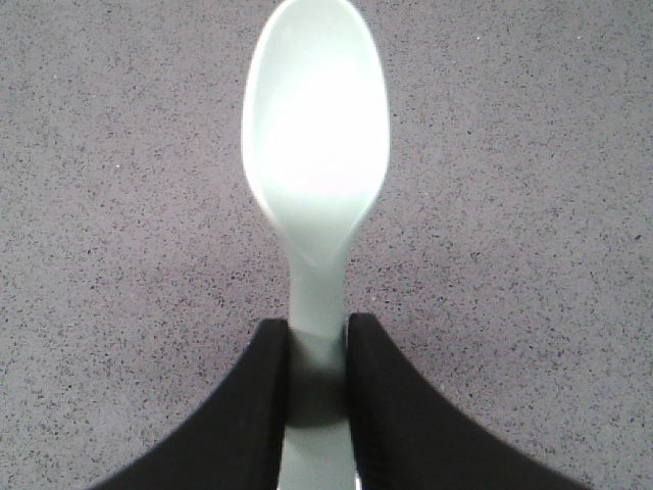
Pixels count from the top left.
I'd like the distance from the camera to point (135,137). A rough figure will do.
about 17in
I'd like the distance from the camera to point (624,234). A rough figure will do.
about 16in
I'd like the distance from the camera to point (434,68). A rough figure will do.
about 18in
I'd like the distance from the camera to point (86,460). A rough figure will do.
about 13in
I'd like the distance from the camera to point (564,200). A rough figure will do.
about 16in
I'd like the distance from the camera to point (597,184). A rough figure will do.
about 16in
